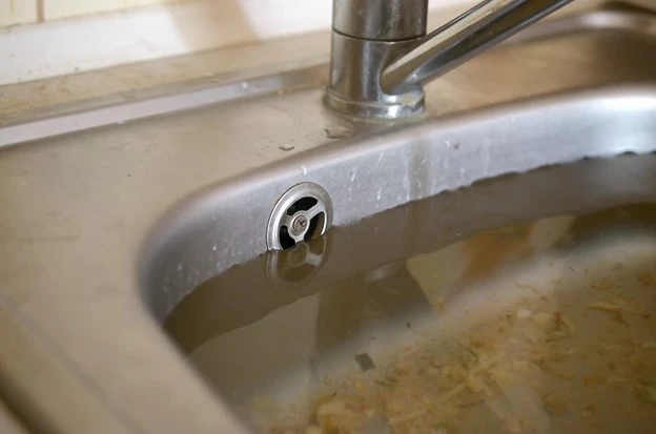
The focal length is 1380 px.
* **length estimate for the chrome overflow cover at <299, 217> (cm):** 3.5
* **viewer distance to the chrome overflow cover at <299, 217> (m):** 0.587
